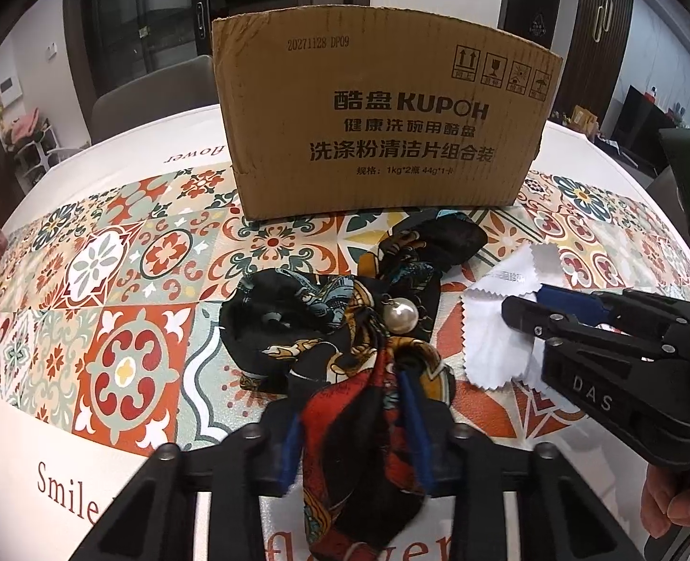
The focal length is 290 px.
- Which is at a greater distance from the camera, the spot at 456,267 or the spot at 148,349?
[a] the spot at 456,267
[b] the spot at 148,349
- a
- I need the actual distance from the spot at 456,267 to the spot at 343,89, not the on-screen one.
[a] 68 mm
[b] 135 mm
- b
- what depth is the spot at 522,390 at
[a] 134 mm
[b] 292 mm
[c] 635 mm
- a
- How far back from the lens is the spot at 396,392?
[a] 50 mm
[b] 99 mm
- b
